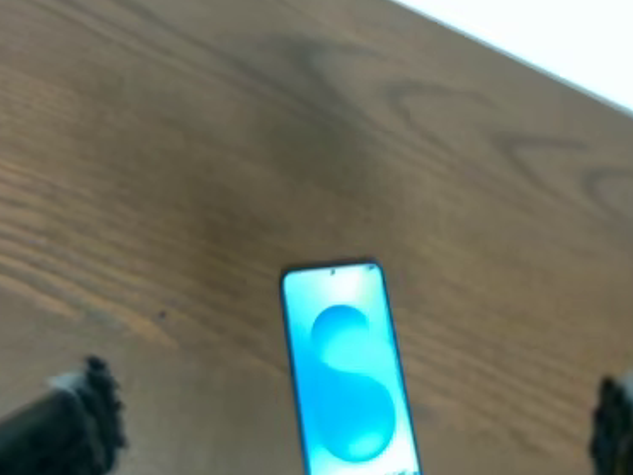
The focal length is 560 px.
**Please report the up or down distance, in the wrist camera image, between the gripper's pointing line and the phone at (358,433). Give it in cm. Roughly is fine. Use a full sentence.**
To line the gripper up with the phone in its own frame, it must move 21 cm down.

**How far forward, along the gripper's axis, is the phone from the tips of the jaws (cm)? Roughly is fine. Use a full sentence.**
The remaining forward travel before the fingers are even with the phone is 19 cm.

